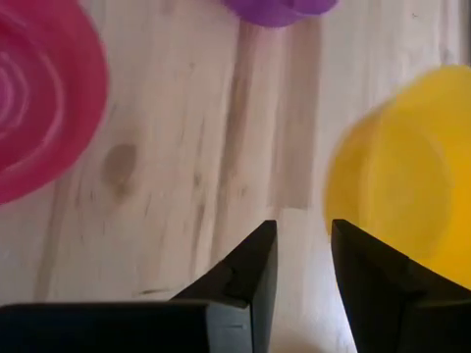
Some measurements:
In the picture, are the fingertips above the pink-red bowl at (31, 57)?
no
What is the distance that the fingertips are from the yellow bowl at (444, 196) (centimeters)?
11.6 centimeters
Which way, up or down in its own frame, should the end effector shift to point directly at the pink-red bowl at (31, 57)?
up
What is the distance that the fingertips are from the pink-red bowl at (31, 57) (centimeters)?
16.9 centimeters
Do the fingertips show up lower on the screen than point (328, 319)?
no
